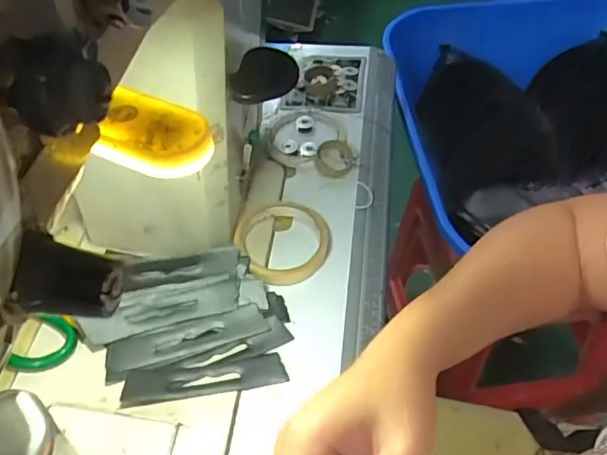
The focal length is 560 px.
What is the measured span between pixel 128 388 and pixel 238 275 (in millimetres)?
130

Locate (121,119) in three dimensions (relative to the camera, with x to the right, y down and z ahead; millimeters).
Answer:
(-75, -44, 231)

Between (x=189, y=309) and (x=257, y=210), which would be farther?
(x=257, y=210)

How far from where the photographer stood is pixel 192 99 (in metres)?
0.383

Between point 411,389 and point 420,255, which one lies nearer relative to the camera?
point 411,389

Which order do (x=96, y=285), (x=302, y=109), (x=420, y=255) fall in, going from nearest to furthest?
(x=96, y=285), (x=302, y=109), (x=420, y=255)

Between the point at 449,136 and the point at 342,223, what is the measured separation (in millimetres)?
355

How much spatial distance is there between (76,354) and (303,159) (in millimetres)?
302

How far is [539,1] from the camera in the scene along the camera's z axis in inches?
35.69

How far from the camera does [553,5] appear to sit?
89.4 centimetres

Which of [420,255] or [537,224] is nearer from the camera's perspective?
[537,224]

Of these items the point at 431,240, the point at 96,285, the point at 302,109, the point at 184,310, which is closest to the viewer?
the point at 96,285

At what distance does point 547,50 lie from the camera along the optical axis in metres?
0.936

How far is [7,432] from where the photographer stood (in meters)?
0.261

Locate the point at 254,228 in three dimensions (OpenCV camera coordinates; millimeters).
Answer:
(-50, 1, 568)

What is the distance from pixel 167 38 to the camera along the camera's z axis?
32.8cm

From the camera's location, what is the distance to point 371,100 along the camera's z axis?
0.688m

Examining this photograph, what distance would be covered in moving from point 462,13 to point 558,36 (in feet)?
0.563

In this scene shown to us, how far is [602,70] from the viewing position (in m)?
0.973

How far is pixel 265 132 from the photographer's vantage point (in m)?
0.655

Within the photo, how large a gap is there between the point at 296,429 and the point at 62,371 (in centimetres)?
27.2

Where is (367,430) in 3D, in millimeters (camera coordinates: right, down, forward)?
(28, 90, 248)

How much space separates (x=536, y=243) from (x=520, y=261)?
3.3 cm
